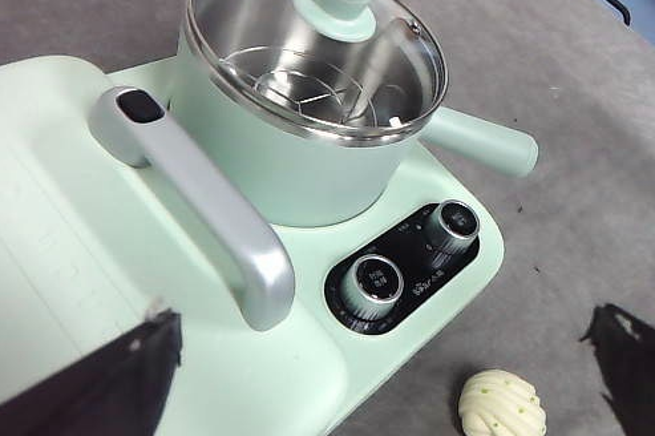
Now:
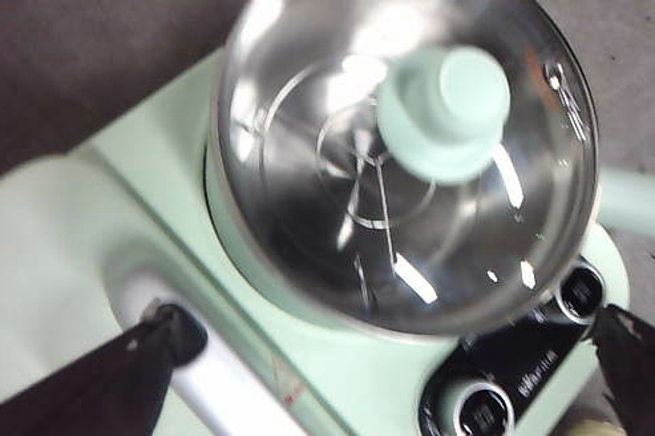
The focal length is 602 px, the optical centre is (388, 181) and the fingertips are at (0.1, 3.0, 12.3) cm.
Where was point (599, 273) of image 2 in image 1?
[474, 211]
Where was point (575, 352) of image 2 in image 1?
[460, 275]
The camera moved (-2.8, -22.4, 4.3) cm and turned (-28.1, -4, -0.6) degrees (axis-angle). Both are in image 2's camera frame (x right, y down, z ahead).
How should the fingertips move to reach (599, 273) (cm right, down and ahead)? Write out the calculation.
In image 1: (474, 211)
Lens distortion: small
Corrected for the turn = (474, 211) rotated by (28.1, 4, 0.6) degrees = (531, -103)
Disparity in y = -103 - 273 = -376 px
Pixels from centre = -103 - 181 = -284 px
Depth = (focal length · move down - pixels from centre · move ahead) / disparity = (602 · (-22.4) - (-284) · 4.3) / (-376) = (-13484.8 - (-1221.2)) / (-376) = -12263.6 / (-376) = 32.6 cm
Right of the camera = (x - centre x) · depth / focal length = (599 - 388) · 32.6 / 602 = 11.4 cm
Down from the camera = (y - centre y) · depth / focal length = (273 - 181) · 32.6 / 602 = 5.0 cm
Offset = (right, down, depth) - fingertips = (11.4, 5.0, 32.6) - (0.1, 3.0, 12.3) = (11.3, 2.0, 20.3) cm
If I closed now, would that point be between the fingertips? no
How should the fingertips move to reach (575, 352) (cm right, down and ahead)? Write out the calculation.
In image 1: (460, 275)
Lens distortion: small
Corrected for the turn = (460, 275) rotated by (28.1, 4, 0.6) degrees = (509, -29)
Disparity in y = -29 - 352 = -381 px
Pixels from centre = -29 - 181 = -210 px
Depth = (focal length · move down - pixels from centre · move ahead) / disparity = (602 · (-22.4) - (-210) · 4.3) / (-381) = (-13484.8 - (-903)) / (-381) = -12581.8 / (-381) = 33.0 cm
Right of the camera = (x - centre x) · depth / focal length = (575 - 388) · 33.0 / 602 = 10.3 cm
Down from the camera = (y - centre y) · depth / focal length = (352 - 181) · 33.0 / 602 = 9.4 cm
Offset = (right, down, depth) - fingertips = (10.3, 9.4, 33.0) - (0.1, 3.0, 12.3) = (10.2, 6.4, 20.7) cm
If I closed now, would that point be between the fingertips? no
